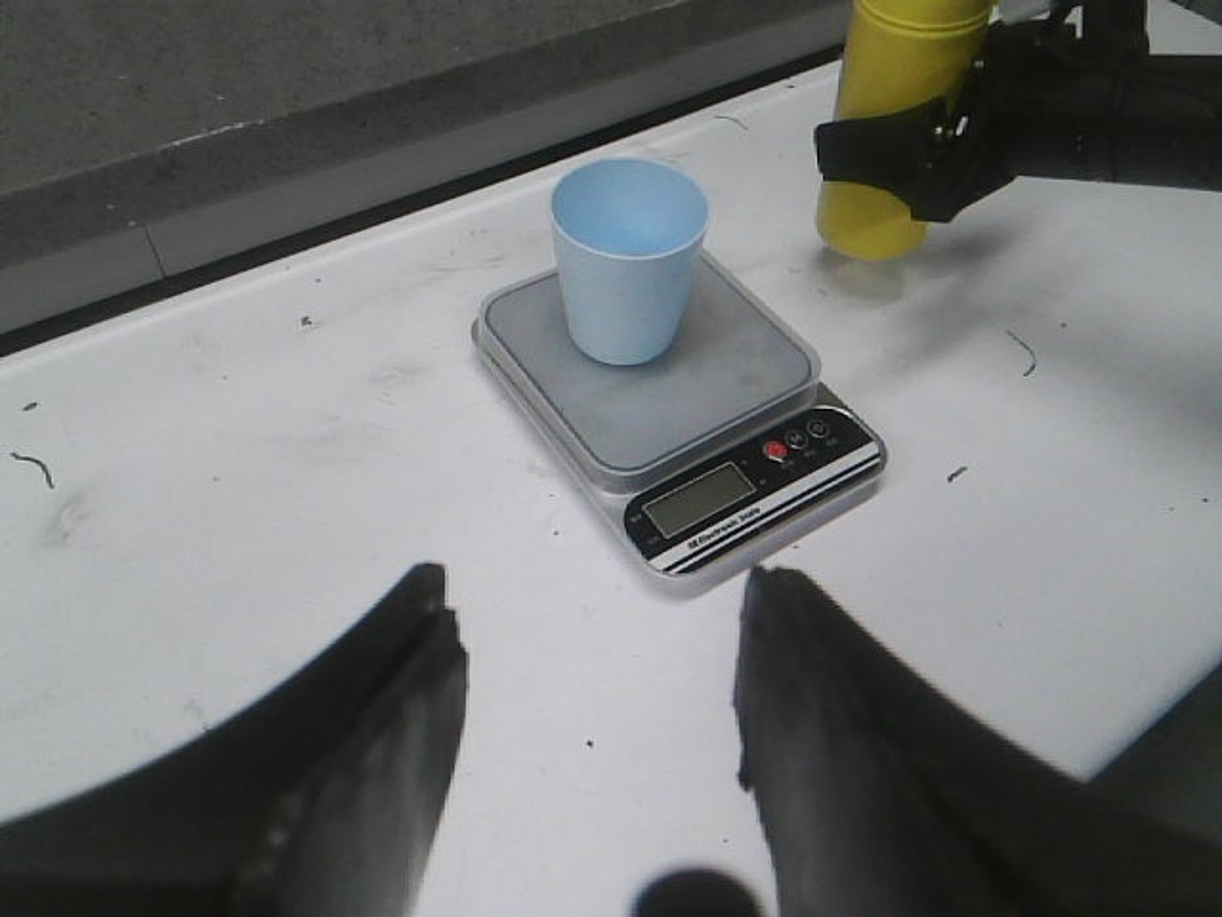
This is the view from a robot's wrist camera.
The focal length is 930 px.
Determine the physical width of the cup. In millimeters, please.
63

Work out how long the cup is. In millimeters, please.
100

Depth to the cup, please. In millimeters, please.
465

